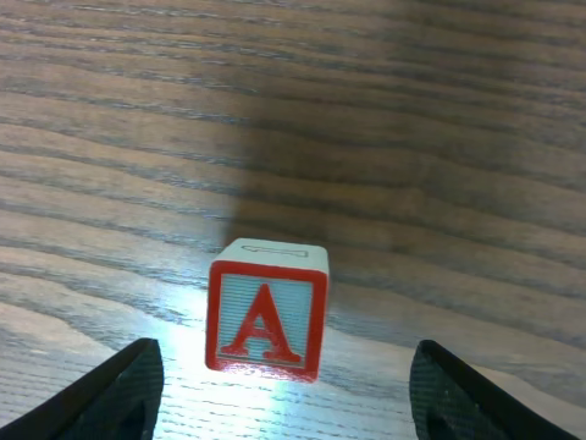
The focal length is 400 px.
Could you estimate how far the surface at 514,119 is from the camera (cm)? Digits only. 11.8
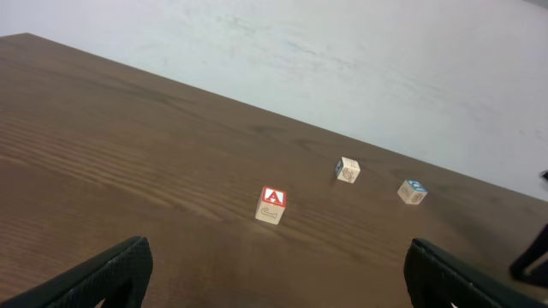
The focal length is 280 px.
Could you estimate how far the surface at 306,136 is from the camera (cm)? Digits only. 57.0
